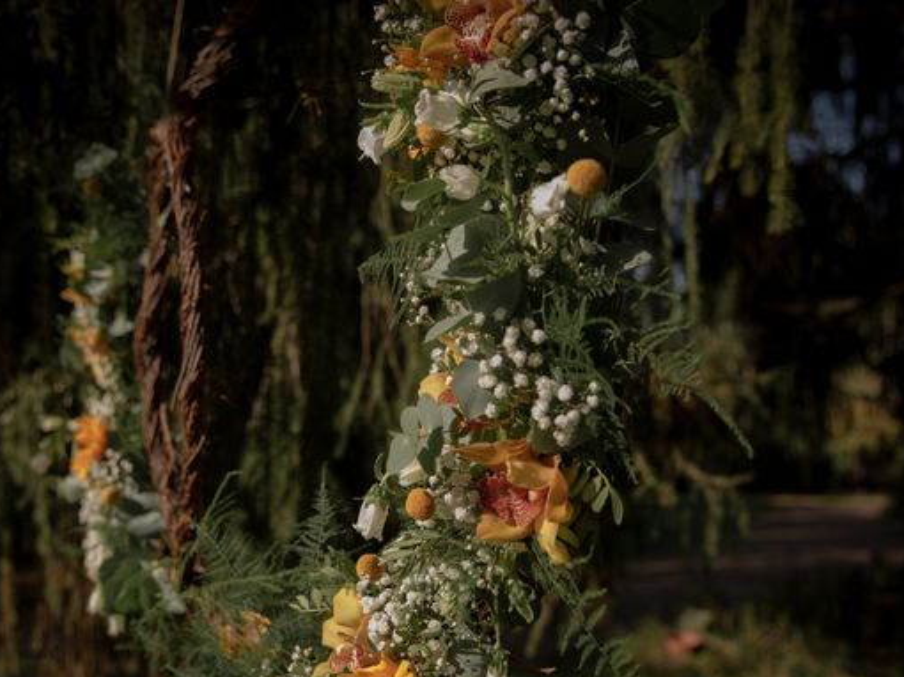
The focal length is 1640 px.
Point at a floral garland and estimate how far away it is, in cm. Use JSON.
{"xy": [109, 408], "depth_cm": 181.0}
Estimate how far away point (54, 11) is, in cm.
177.4
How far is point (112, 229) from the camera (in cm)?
181.4
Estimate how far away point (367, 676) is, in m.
1.252
